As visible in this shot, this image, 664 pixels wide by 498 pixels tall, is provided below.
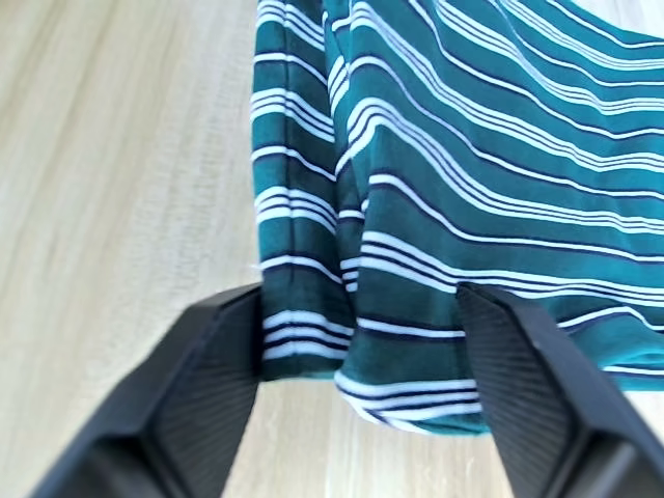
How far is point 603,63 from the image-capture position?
0.178m

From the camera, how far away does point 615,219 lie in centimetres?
14.9

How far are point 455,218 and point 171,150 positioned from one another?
4.02 inches

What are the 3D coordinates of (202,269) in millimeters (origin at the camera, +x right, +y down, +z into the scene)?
(-43, 1, 99)

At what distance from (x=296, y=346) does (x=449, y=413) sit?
50mm

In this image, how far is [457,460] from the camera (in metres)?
0.105

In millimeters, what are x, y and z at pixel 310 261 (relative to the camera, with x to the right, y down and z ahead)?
(-8, -2, 92)

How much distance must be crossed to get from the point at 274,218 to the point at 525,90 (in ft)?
0.458

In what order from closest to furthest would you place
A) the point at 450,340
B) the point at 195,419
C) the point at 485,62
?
the point at 195,419 < the point at 450,340 < the point at 485,62

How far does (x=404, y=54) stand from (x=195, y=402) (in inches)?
5.14

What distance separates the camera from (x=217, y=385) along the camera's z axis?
0.222ft

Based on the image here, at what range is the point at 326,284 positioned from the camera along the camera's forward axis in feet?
0.301

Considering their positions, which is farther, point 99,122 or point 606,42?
point 606,42

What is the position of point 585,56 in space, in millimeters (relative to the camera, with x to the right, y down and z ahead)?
(140, -119, 176)

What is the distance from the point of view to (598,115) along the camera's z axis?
0.552 ft

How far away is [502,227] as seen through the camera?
0.412 ft

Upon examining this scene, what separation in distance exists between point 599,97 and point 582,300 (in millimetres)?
125

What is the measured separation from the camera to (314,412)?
0.090 m

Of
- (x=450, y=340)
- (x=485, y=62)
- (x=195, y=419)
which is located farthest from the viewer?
(x=485, y=62)

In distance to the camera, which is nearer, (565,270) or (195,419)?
(195,419)

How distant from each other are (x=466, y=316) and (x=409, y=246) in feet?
0.090

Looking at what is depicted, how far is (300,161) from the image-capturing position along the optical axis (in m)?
0.100
